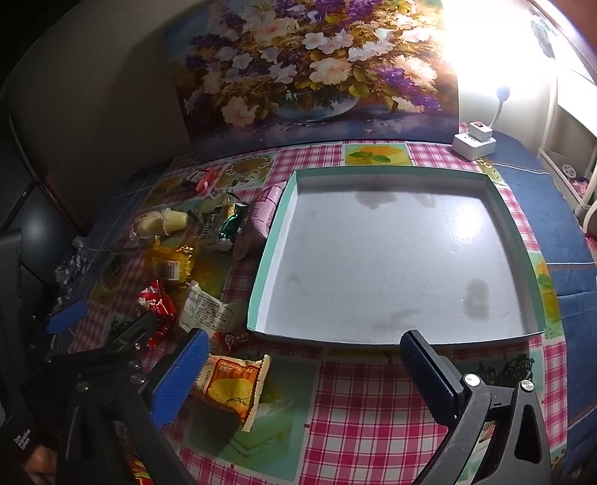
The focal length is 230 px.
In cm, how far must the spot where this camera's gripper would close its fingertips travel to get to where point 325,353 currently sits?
8.1

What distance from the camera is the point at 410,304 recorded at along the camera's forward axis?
0.196 metres

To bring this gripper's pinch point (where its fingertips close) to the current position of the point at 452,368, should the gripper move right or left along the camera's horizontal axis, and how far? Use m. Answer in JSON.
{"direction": "right", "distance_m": 0.057}

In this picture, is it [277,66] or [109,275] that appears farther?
[109,275]

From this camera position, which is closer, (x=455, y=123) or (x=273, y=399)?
(x=273, y=399)

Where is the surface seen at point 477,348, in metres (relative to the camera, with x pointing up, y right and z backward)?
(-0.078, 0.161, -0.155)

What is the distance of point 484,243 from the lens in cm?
20.7

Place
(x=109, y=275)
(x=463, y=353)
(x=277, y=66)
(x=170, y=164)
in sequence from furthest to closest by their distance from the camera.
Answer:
(x=170, y=164) > (x=109, y=275) > (x=277, y=66) > (x=463, y=353)

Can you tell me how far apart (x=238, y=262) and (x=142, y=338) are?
167 millimetres

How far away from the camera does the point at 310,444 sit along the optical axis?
14.5cm

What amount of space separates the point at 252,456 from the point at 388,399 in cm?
12.9

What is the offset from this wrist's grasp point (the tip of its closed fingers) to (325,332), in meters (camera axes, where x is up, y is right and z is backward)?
(-0.027, 0.020, -0.073)

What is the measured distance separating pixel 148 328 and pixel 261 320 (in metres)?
0.112

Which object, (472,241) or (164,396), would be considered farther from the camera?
(472,241)

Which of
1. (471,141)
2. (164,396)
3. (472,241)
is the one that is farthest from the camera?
(471,141)

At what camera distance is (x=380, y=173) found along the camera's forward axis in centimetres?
28.9

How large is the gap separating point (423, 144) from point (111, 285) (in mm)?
648

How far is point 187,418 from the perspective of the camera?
0.174 metres

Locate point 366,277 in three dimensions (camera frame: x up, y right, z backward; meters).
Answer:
(-0.014, 0.064, -0.223)

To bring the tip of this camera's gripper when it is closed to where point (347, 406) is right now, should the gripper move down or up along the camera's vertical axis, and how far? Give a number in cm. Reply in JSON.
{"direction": "down", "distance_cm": 8.2}

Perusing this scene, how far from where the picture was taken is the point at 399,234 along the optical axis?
243 millimetres

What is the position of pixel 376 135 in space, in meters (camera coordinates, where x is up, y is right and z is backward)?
(0.240, 0.139, -0.369)

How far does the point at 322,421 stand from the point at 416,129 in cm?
46.5

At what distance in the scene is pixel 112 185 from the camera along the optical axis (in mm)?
742

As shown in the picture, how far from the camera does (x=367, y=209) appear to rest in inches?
10.79

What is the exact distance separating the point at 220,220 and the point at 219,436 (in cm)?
25.1

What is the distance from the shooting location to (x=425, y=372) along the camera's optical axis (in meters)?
0.075
